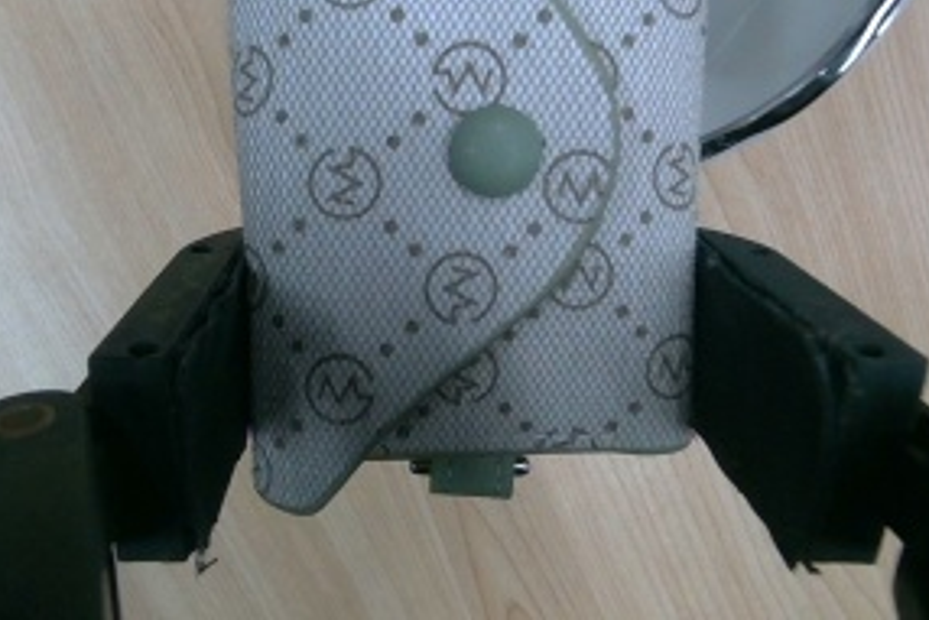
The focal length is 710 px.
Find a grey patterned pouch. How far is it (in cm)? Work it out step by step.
Position in the image: (472, 134)
Endpoints: (245, 176), (696, 176)
Size in the image = 696 - 245 = 451 px
Actual size: about 5.4 cm
Distance from the camera = focal length * actual size / size in the image = 710 * 5.4 / 451 = 8.5 cm
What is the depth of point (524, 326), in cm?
8.4
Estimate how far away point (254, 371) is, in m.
0.09
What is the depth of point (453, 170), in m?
0.08
